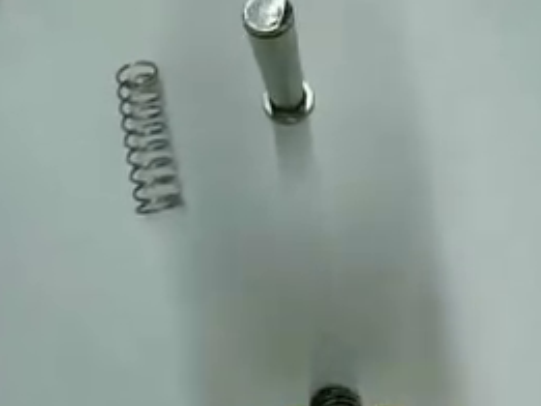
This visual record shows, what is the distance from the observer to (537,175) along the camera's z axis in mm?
130

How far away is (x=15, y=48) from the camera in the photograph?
0.547 feet

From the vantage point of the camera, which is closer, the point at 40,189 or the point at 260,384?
the point at 260,384

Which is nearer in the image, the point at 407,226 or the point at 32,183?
the point at 407,226

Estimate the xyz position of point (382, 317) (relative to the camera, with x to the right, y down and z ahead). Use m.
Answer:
(0.034, 0.036, 0.130)

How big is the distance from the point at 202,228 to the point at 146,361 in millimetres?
49

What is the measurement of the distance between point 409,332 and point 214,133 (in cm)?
9.1

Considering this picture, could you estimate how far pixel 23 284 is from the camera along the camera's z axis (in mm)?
149

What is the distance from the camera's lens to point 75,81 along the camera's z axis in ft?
0.519

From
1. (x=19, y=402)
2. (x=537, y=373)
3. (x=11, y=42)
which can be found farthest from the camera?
(x=11, y=42)

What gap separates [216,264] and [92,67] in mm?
92

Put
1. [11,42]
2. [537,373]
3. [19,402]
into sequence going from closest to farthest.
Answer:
[537,373], [19,402], [11,42]

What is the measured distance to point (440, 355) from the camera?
126 millimetres

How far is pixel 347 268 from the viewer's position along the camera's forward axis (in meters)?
0.134

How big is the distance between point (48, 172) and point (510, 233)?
16.7cm

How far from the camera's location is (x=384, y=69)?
0.142m

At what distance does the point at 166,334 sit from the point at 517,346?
0.382 feet

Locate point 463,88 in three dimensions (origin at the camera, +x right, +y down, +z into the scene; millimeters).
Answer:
(66, -41, 138)

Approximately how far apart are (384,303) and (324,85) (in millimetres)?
74

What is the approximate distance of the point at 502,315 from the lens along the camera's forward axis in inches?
4.91

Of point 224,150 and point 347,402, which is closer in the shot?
point 347,402

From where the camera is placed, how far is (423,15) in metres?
0.144

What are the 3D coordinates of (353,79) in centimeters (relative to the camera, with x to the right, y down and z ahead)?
(2.7, -4.2, 14.3)
